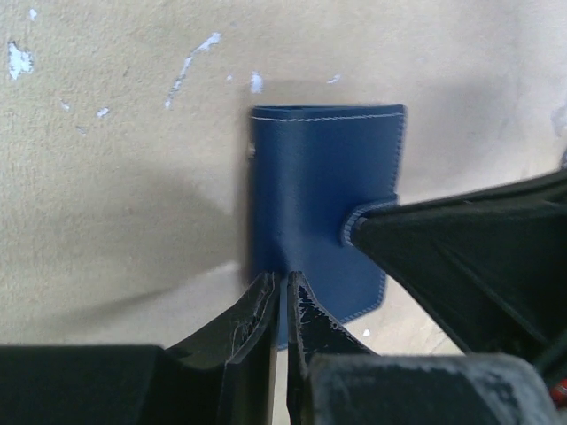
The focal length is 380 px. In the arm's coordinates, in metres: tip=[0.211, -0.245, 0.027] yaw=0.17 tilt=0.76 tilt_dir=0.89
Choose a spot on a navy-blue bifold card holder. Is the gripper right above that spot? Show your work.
Navy-blue bifold card holder: pixel (324, 166)
Spot straight below the gripper: (263, 265)
Gap right in the picture ~ 0.026 m
Gap up in the picture ~ 0.039 m
Picture right, in the arm's axes = (cos(yaw), sin(yaw)) = (cos(0.17), sin(0.17)) = (0.986, 0.169)
Picture up, in the arm's axes = (-sin(yaw), cos(yaw)) = (-0.169, 0.986)
Move = gap right * picture right + gap up * picture up = 0.026 * (0.986, 0.169) + 0.039 * (-0.169, 0.986) = (0.019, 0.043) m
Goal = tip + move = (0.211, -0.245) + (0.019, 0.043) = (0.230, -0.202) m
Length of the move = sqrt(0.019**2 + 0.043**2) = 0.047 m
Lined up (within 0.02 m)? 0.047 >= 0.02, so no
